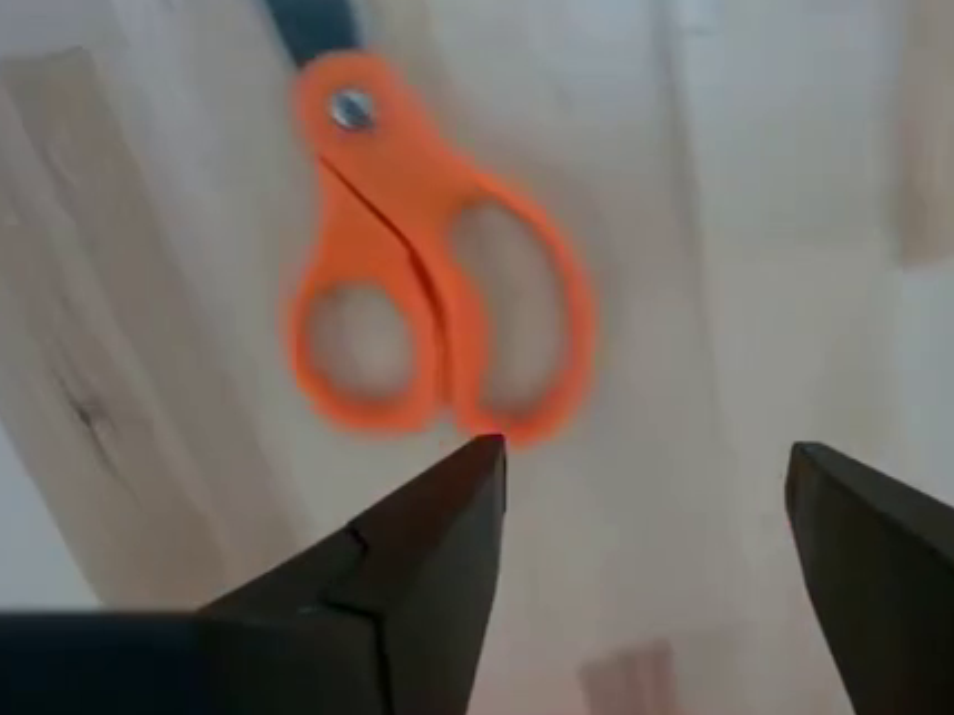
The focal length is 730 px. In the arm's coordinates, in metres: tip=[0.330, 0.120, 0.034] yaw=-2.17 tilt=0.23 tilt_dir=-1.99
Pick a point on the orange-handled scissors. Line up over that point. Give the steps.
Orange-handled scissors: at (435, 308)
Going straight down, the gripper lands at: (585, 373)
Gap right in the image ≈ -0.030 m
Gap up in the image ≈ 0.017 m
Image right, in the arm's axes = (cos(yaw), sin(yaw)) = (cos(-2.17), sin(-2.17)) = (-0.564, -0.826)
Image up, in the arm's axes = (-sin(yaw), cos(yaw)) = (0.826, -0.564)
Move = gap right × image right + gap up × image up = -0.030 × (-0.564, -0.826) + 0.017 × (0.826, -0.564) = (0.031, 0.015) m
Target = tip + move = (0.330, 0.120) + (0.031, 0.015) = (0.361, 0.135) m
Length of the move = √(0.031² + 0.015²) = 0.034 m
Lined up before moving (within 0.02 m)? 0.034 ≥ 0.02, so no
